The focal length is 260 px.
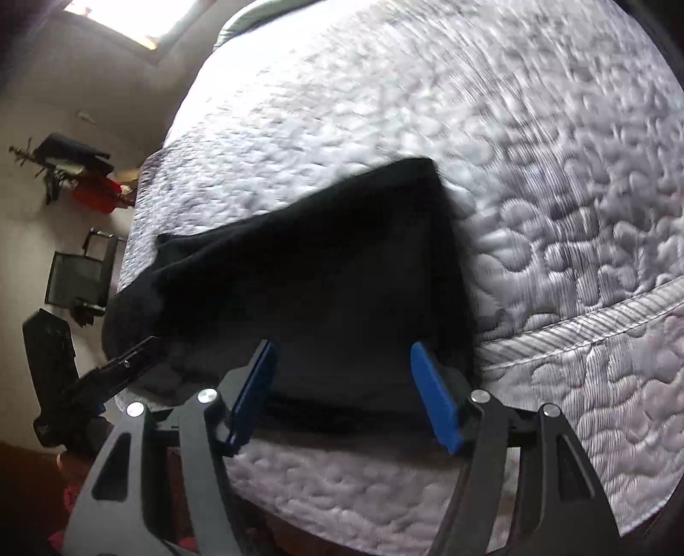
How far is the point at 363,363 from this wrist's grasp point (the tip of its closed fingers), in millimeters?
23

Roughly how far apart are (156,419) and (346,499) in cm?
14.4

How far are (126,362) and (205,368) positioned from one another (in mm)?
83

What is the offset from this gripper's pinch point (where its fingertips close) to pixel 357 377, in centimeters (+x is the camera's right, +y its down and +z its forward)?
(0.7, 2.0, 1.7)

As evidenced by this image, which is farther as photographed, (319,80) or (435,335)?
(319,80)

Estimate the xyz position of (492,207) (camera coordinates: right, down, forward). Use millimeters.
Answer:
(87, -43, 132)

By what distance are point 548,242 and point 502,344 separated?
6.3cm

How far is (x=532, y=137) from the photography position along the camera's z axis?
119 millimetres

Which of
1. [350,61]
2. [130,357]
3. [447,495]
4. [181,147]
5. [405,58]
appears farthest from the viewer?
[181,147]

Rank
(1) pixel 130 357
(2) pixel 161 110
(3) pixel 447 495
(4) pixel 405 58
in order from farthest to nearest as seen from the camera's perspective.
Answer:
1. (2) pixel 161 110
2. (4) pixel 405 58
3. (1) pixel 130 357
4. (3) pixel 447 495

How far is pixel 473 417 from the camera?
0.222 feet

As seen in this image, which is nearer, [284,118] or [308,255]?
[308,255]

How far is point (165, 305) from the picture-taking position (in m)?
0.257

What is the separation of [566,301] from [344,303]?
0.132 m

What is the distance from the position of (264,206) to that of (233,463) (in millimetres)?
256

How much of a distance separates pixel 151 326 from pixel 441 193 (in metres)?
0.383

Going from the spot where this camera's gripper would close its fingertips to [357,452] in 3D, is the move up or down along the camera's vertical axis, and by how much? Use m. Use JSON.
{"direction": "down", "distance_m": 0.073}

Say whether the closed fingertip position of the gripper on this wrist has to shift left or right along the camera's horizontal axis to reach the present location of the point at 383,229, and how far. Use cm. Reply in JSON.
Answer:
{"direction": "right", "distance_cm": 2.1}

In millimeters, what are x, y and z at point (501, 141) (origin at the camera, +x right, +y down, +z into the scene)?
(103, -91, 131)

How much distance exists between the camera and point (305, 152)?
0.228 m

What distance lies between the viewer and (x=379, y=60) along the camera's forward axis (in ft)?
0.692

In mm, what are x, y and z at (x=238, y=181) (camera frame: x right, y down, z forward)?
(-128, -121, 284)

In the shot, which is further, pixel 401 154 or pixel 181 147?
pixel 181 147

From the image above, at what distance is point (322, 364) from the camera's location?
0.160 m

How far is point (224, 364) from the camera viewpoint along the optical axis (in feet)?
0.701

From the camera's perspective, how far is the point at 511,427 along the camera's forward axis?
0.203 ft

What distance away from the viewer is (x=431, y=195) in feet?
0.434
